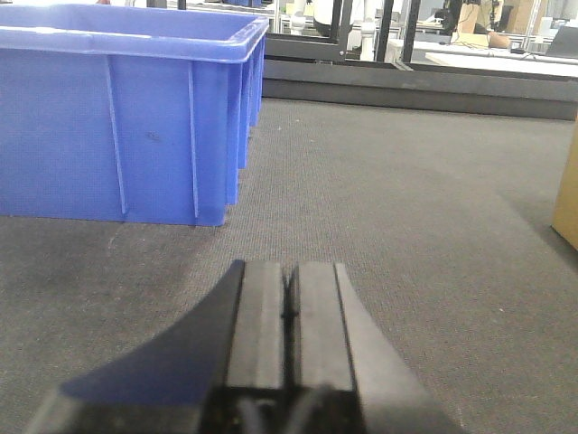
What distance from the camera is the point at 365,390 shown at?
6.8 cm

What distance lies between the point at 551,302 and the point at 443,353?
0.128 meters

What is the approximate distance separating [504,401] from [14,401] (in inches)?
10.83

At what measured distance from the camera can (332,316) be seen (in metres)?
0.089

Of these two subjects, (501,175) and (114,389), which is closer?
(114,389)

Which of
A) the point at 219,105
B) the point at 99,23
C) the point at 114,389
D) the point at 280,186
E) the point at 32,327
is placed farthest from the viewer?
the point at 99,23

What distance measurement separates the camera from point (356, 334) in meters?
0.084

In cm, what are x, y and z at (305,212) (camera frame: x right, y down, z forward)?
(2.9, 1.7, 47.8)

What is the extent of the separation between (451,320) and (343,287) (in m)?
0.261

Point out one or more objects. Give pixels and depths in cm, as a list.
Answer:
- box (569, 193): 46.8 cm

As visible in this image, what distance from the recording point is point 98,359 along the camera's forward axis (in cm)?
25.6

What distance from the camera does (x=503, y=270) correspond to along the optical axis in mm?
396

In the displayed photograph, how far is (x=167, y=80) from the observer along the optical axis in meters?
0.365

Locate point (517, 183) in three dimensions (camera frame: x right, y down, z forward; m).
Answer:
(0.322, -0.018, 0.606)

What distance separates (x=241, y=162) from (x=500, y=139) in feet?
1.742

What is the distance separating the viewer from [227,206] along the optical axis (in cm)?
46.1

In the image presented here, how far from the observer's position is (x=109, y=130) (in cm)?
37.8

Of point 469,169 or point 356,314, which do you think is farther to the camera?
point 469,169
